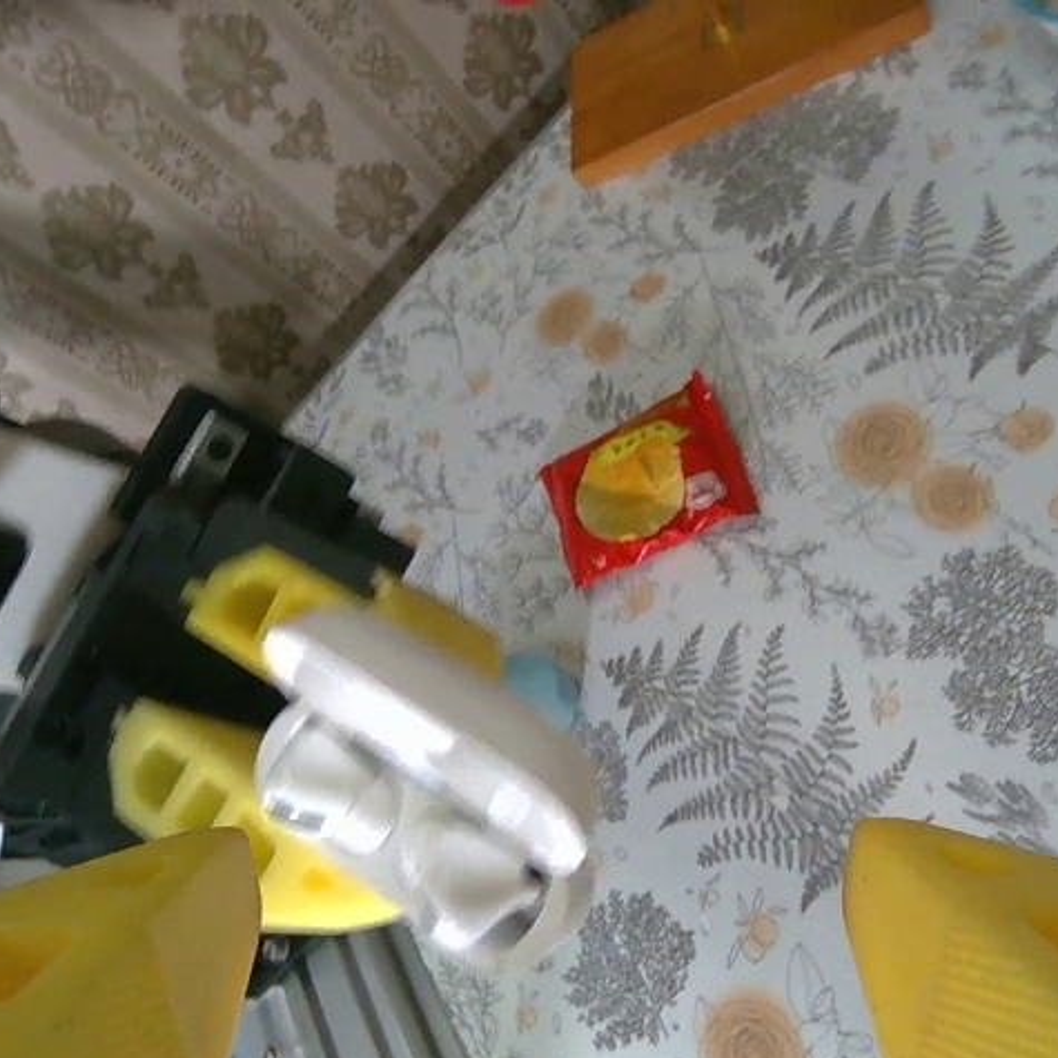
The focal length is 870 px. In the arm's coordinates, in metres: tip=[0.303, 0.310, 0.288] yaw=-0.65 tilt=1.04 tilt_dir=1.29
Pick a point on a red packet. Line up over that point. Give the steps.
Red packet: pixel (644, 477)
Where the gripper would land: (964, 952)
Offset right in the picture ≈ -0.096 m
Offset up in the picture ≈ 0.216 m
Picture right, in the arm's axes = (cos(yaw), sin(yaw)) = (cos(-0.65), sin(-0.65)) = (0.796, -0.605)
Picture up, in the arm's axes = (-sin(yaw), cos(yaw)) = (0.605, 0.796)
Move = offset right × picture right + offset up × picture up = -0.096 × (0.796, -0.605) + 0.216 × (0.605, 0.796) = (0.054, 0.230) m
Target = tip + move = (0.303, 0.310) + (0.054, 0.230) = (0.357, 0.540) m
Length of the move = √(0.054² + 0.230²) = 0.236 m
Lined up before the move (within 0.02 m)? 0.236 ≥ 0.02, so no
